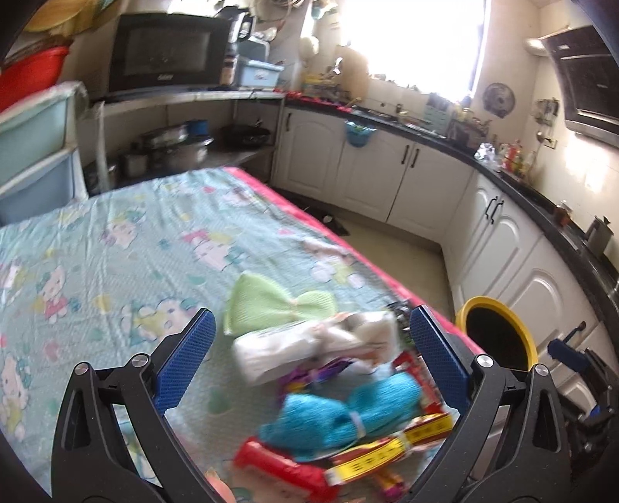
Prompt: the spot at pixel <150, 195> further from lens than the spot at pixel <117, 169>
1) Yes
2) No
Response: 2

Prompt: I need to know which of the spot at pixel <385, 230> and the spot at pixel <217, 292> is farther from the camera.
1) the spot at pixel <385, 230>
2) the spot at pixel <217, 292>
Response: 1

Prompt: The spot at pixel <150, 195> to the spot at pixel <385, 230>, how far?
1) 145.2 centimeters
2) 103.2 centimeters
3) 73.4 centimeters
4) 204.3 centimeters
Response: 1

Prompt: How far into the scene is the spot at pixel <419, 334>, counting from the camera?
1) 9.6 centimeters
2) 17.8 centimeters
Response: 1

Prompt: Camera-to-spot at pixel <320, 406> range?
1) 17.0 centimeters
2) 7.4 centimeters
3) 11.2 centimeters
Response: 1

